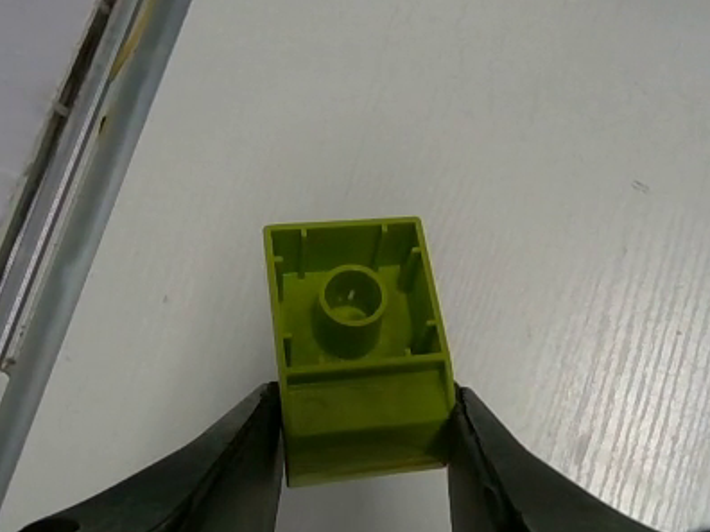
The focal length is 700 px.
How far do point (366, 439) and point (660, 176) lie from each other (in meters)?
0.194

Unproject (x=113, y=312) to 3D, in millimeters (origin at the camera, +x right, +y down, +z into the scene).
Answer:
(-97, 19, 290)

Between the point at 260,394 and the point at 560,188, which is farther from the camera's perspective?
the point at 560,188

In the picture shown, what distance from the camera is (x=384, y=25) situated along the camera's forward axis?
0.301m

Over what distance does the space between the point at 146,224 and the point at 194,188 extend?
25 millimetres

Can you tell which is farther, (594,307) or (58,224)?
(58,224)

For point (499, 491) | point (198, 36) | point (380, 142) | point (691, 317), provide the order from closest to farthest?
point (499, 491) < point (691, 317) < point (380, 142) < point (198, 36)

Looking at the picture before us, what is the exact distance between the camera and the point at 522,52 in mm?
288

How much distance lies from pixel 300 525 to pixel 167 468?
0.577 feet

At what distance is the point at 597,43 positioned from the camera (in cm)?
28.3

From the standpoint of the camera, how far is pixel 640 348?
0.253 metres

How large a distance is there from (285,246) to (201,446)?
0.159 feet

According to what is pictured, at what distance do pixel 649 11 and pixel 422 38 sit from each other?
3.61 inches

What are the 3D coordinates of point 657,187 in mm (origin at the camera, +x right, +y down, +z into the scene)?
(116, -30, 266)

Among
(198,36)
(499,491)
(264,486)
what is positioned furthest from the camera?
(198,36)

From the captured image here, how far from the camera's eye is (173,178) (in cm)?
30.0

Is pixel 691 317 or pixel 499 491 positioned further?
pixel 691 317

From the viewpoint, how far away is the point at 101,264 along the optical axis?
295mm

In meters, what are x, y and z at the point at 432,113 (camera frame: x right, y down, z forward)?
(0.032, -0.061, 0.288)

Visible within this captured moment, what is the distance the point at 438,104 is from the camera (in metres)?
0.289

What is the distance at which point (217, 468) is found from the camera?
9.7 centimetres

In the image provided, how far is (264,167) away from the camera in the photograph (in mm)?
295

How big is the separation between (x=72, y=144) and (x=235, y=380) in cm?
13.2
